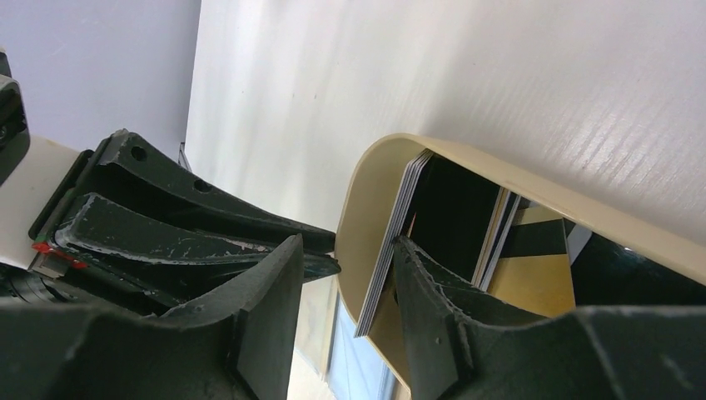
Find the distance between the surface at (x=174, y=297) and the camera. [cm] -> 17.1 cm.
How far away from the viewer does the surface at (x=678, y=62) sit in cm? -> 11.5 cm.
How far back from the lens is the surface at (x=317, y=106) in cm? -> 30.2 cm.
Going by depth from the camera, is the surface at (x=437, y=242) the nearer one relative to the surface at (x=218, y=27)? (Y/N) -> Y.
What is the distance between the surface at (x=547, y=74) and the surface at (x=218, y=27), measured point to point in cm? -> 52.7 cm.
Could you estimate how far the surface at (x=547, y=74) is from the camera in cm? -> 14.8 cm.
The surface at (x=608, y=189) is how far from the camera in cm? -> 13.1 cm.
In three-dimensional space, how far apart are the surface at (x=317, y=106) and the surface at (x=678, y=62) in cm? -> 23.3 cm.
